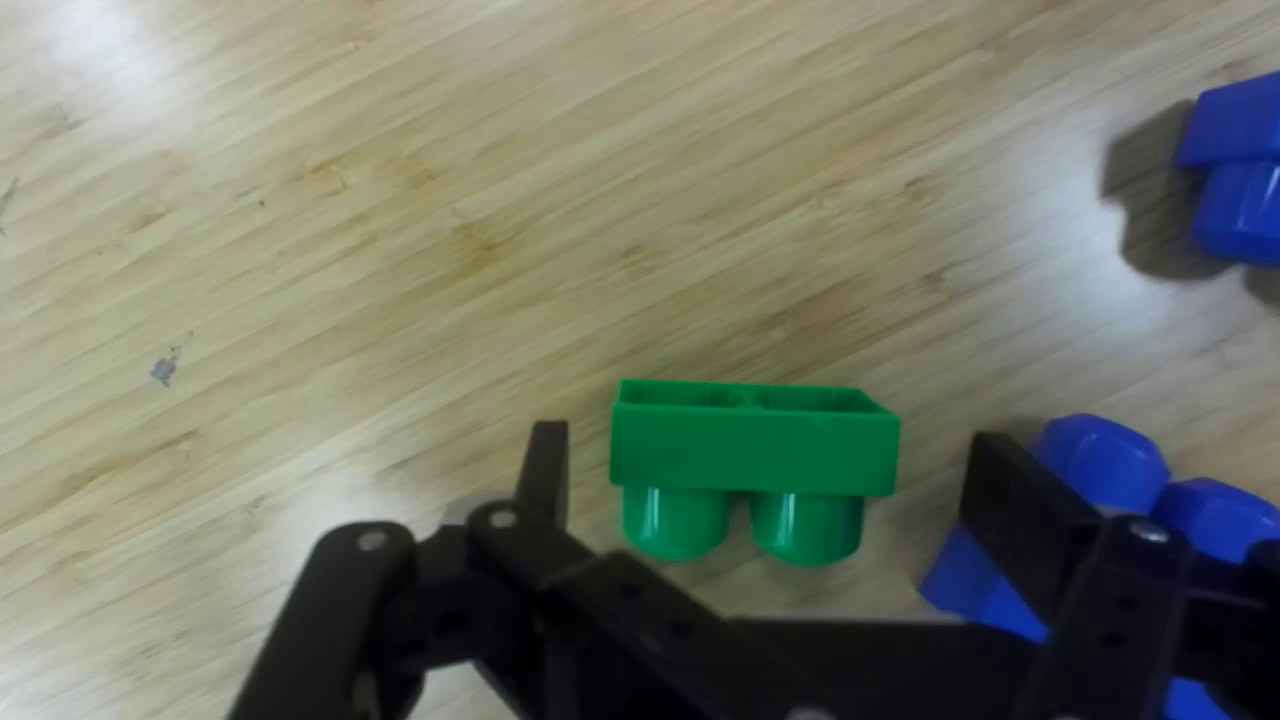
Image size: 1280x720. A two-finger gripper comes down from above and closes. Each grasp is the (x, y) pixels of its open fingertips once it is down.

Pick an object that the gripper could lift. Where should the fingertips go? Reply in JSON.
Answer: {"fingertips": [[729, 586], [737, 354]]}

